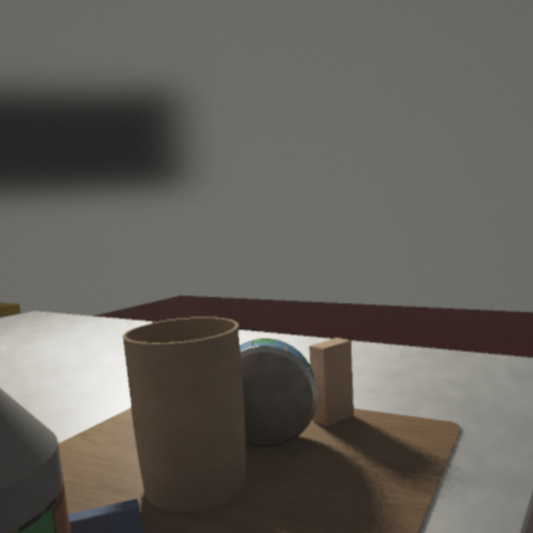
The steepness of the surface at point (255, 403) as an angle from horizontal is 90°.
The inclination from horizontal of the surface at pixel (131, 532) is 90°.
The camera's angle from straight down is 84°.
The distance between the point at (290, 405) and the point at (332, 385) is 2.3 in.
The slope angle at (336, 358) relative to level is 90°.
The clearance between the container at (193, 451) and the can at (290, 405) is 0.4 in.
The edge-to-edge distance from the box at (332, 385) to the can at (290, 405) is 0.4 in.
